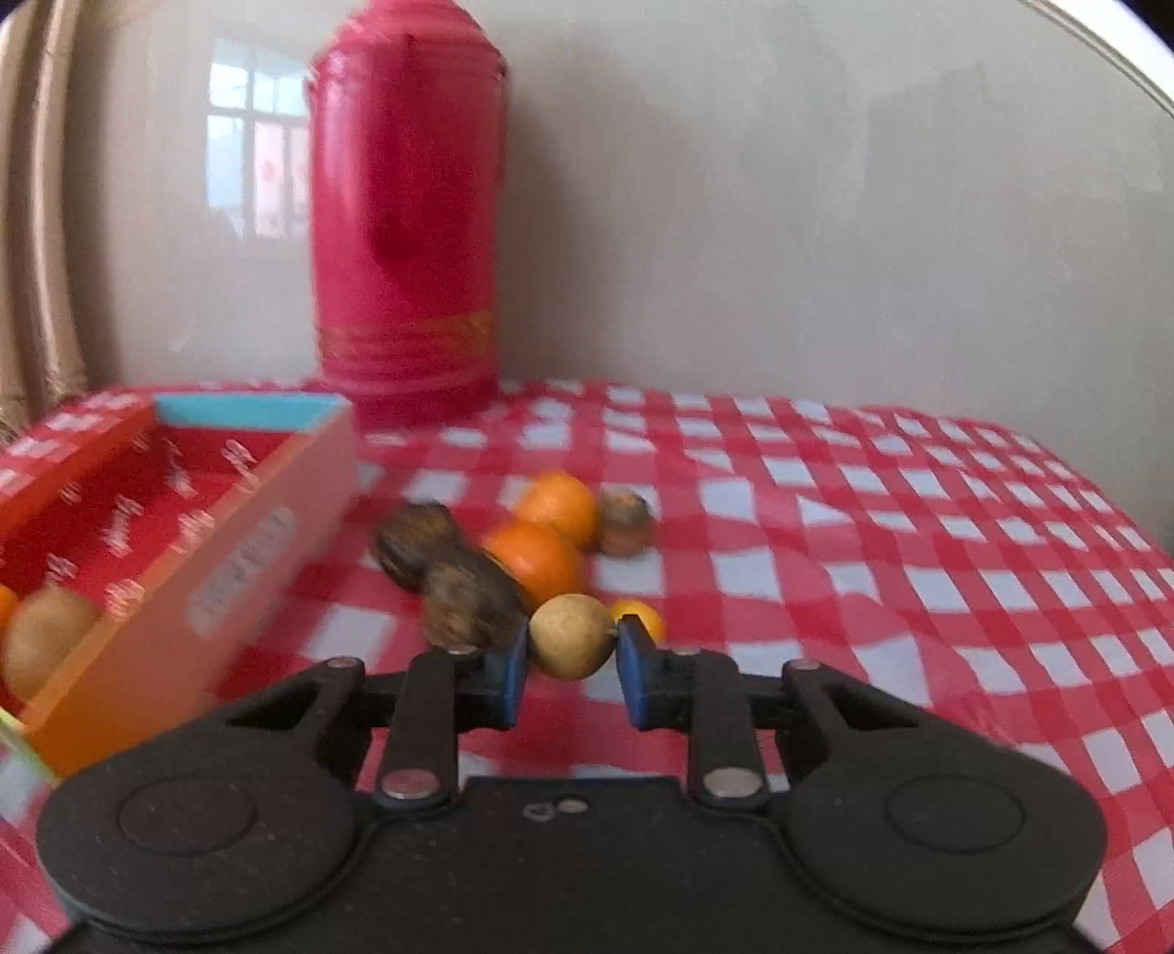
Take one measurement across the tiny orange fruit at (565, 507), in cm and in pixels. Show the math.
Real span ≈ 3.5 cm
Opposite edges: (526, 488), (598, 523)
Span in pixels = √((598 - 526)² + (523 - 488)²) = 80 px
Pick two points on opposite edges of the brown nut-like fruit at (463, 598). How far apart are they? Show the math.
Real span ≈ 3.4 cm
Opposite edges: (424, 599), (523, 597)
Span in pixels = √((523 - 424)² + (599 - 597)²) = 99 px
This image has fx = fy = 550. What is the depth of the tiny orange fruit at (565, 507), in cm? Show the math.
Distance from the camera = focal length × real span / span in pixels = 550 × 3.5 / 80 = 24.1 cm
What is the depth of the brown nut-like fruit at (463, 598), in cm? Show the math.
Distance from the camera = focal length × real span / span in pixels = 550 × 3.4 / 99 = 18.9 cm
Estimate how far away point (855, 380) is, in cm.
46.8
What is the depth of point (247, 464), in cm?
29.6
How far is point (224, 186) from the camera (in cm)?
41.9
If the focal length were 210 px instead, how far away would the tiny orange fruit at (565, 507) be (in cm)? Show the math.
Distance from the camera = focal length × real span / span in pixels = 210 × 3.5 / 80 = 9.2 cm
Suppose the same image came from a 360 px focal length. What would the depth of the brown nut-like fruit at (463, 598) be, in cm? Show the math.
Distance from the camera = focal length × real span / span in pixels = 360 × 3.4 / 99 = 12.4 cm
